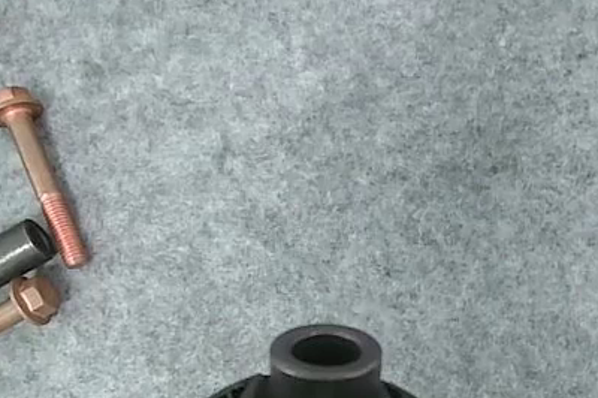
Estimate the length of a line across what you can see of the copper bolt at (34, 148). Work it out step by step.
True size ≈ 6.8 cm
Edge pixels: (3, 88), (86, 247)
Size in pixels = √((86 − 3)² + (247 − 88)²) = 179 px
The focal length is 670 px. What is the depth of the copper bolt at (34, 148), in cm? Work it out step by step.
Depth = focal length × true size / size in pixels = 670 × 6.8 / 179 = 25.5 cm
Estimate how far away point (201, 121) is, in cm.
27.0
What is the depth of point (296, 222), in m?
0.263
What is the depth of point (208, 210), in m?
0.266
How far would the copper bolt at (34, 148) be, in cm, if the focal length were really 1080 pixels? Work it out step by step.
Depth = focal length × true size / size in pixels = 1080 × 6.8 / 179 = 41.0 cm
